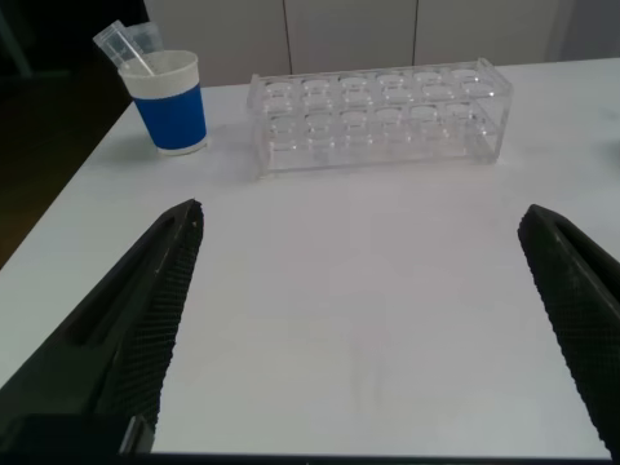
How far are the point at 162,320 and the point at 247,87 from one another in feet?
1.818

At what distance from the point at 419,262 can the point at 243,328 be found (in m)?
0.136

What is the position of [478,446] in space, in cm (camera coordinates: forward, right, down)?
(20.9, 8.6, 10.9)

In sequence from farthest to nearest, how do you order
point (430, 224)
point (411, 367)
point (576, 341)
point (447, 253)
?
point (430, 224) > point (447, 253) > point (411, 367) > point (576, 341)

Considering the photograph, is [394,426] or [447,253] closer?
[394,426]

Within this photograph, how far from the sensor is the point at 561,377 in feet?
0.763

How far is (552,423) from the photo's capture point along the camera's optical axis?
0.214 m

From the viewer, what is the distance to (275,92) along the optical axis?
40.2 centimetres

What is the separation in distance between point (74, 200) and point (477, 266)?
1.231 ft

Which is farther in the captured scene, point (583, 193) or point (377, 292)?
point (583, 193)

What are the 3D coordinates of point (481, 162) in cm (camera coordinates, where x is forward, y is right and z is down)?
(40.6, 16.9, -6.9)

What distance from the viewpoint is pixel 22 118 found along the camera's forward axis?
97.51 inches

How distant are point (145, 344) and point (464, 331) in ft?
0.738

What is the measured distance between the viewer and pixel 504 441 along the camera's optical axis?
0.688 feet

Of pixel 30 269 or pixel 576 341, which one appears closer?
pixel 576 341

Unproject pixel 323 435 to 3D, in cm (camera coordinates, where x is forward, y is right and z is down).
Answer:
(22.1, 0.7, 10.8)

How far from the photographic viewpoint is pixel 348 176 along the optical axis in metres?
0.404

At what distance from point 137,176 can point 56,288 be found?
154 millimetres

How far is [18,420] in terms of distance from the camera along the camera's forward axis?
0.062 metres

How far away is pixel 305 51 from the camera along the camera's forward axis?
1.337 metres

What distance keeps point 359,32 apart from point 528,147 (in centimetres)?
102.6

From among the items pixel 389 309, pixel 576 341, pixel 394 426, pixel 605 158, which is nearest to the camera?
pixel 576 341

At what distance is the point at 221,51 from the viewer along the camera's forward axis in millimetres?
1214
